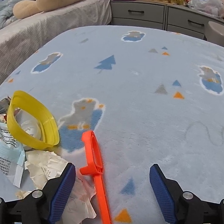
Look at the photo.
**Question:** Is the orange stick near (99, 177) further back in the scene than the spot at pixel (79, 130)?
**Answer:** no

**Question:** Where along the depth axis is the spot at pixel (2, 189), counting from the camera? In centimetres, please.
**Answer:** 12.5 centimeters

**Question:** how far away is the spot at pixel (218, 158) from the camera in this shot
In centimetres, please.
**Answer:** 13.1 centimeters

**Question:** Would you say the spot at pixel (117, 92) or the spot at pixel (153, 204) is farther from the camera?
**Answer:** the spot at pixel (117, 92)

